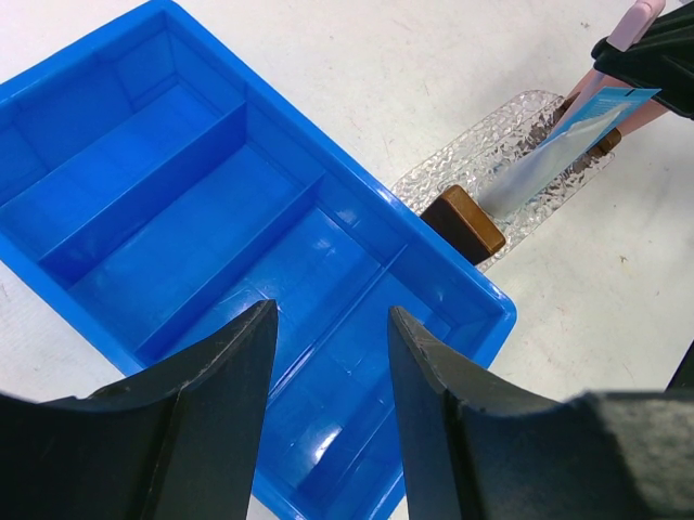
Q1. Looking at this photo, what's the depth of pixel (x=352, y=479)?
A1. 30.4 cm

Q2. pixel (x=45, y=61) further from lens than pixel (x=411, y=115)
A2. nope

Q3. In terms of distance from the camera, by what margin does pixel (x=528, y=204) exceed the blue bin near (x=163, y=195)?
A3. 9.6 cm

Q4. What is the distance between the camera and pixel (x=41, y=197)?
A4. 32.4 cm

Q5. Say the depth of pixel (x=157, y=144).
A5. 35.8 cm

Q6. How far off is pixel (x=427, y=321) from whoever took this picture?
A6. 36.8 cm

